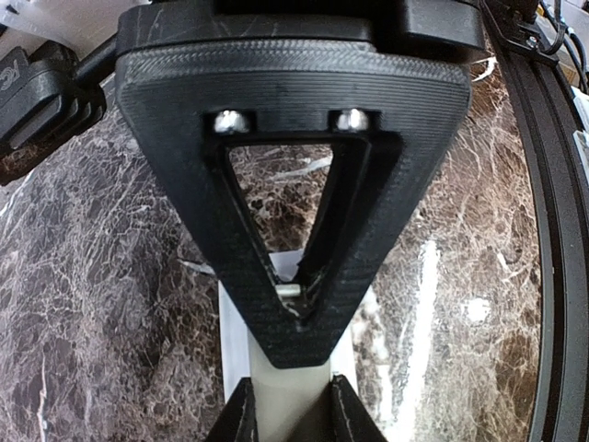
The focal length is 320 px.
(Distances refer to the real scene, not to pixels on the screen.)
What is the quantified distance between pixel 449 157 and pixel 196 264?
0.146 metres

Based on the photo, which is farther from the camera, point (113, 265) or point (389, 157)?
point (113, 265)

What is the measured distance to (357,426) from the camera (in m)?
0.062

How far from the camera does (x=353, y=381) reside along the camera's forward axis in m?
0.115

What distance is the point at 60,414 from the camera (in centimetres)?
10.8

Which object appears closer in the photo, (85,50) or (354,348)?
(85,50)

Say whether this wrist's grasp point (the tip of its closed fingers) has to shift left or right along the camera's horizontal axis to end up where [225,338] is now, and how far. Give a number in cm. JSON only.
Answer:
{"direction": "left", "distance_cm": 2.7}

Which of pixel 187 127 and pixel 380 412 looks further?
pixel 380 412

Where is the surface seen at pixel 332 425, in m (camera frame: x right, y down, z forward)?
(0.014, 0.063, 0.083)

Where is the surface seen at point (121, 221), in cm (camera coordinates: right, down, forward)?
(-8.9, -0.1, 15.4)

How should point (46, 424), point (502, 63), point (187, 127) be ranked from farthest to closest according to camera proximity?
point (502, 63) > point (46, 424) > point (187, 127)

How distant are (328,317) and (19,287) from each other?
0.600 feet

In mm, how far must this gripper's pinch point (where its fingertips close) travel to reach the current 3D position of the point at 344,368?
32

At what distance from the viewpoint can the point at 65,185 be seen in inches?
6.63

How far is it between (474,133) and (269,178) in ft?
0.425

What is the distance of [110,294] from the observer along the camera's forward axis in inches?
5.37

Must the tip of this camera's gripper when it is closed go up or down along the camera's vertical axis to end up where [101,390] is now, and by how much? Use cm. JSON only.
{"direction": "down", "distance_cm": 2.4}

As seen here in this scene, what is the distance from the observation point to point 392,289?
0.429 feet

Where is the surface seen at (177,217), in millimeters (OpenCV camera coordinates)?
(-55, -2, 152)

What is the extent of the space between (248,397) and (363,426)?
0.033 metres

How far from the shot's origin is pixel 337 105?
0.049m

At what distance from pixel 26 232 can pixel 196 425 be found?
15.9cm

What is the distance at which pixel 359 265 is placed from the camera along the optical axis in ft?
0.222

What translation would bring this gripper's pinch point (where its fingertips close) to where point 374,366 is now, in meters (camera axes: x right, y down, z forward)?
(0.033, 0.005, 0.025)

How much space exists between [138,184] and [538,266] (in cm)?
22.3

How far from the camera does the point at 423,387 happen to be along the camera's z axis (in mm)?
111

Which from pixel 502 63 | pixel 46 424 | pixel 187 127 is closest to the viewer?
pixel 187 127
